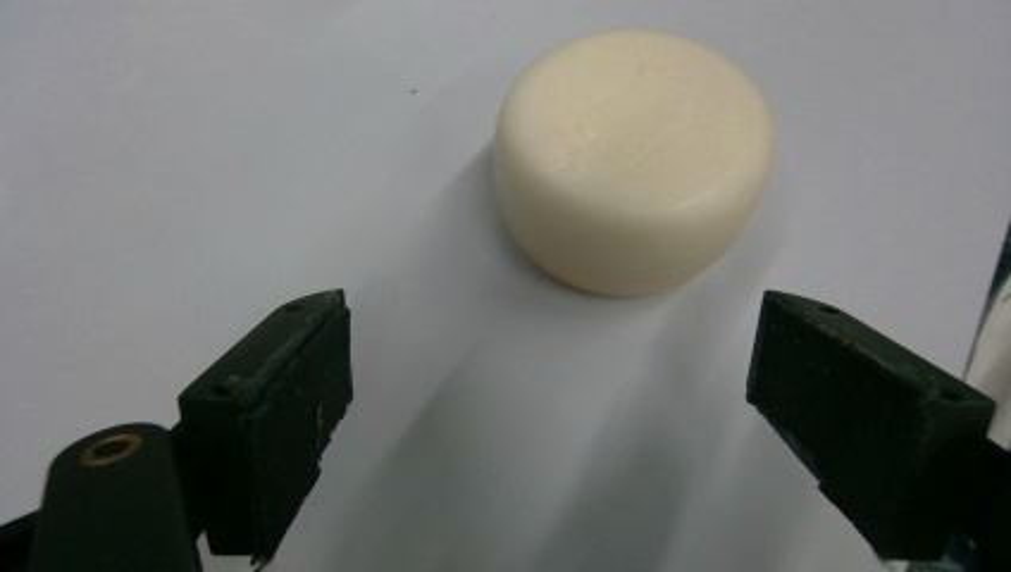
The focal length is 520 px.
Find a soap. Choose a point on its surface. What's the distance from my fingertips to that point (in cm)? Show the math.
Where the fingertips would meet: pixel (549, 320), depth: about 11.4 cm
Soap: pixel (635, 156), depth: about 11.2 cm
Forward = object depth - fingertip depth = 11.2 - 11.4 = -0.2 cm
Right of the fingertips: about 1.9 cm
Down from the fingertips: about -3.6 cm
Distance = sqrt(forward^2 + right^2 + down^2) = sqrt((-0.2)^2 + 1.9^2 + (-3.6)^2) = 4.1 cm
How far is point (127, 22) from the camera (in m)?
0.191
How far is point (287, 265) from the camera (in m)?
0.147
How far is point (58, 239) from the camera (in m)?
0.151
